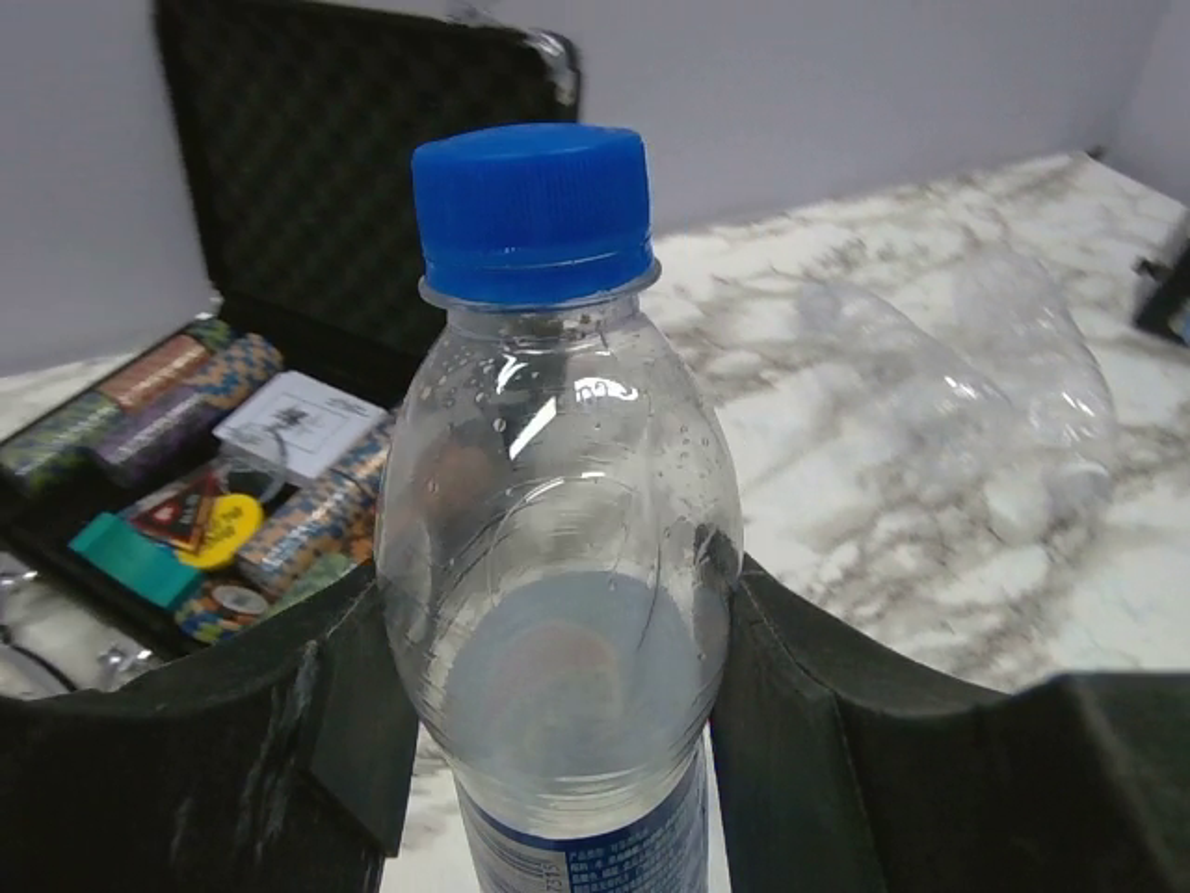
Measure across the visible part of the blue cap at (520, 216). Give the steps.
Actual span ~ 2.9 cm
Opposite edges: (418, 224), (650, 206)
Span in pixels = sqrt((650 - 418)**2 + (224 - 206)**2) = 233 px
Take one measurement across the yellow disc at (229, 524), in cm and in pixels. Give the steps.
Actual span ~ 4.6 cm
Opposite edges: (198, 566), (249, 497)
Span in pixels = sqrt((249 - 198)**2 + (566 - 497)**2) = 86 px
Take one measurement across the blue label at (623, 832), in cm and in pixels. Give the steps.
Actual span ~ 4.0 cm
Opposite edges: (475, 860), (705, 817)
Span in pixels = sqrt((705 - 475)**2 + (860 - 817)**2) = 234 px
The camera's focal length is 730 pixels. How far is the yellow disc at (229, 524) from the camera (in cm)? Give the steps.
Distance = focal length * actual span / span in pixels = 730 * 4.6 / 86 = 39.0 cm
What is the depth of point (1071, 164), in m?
0.741
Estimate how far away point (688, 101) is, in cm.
59.9
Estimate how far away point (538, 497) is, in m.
0.094
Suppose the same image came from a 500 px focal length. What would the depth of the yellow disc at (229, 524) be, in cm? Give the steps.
Distance = focal length * actual span / span in pixels = 500 * 4.6 / 86 = 26.7 cm
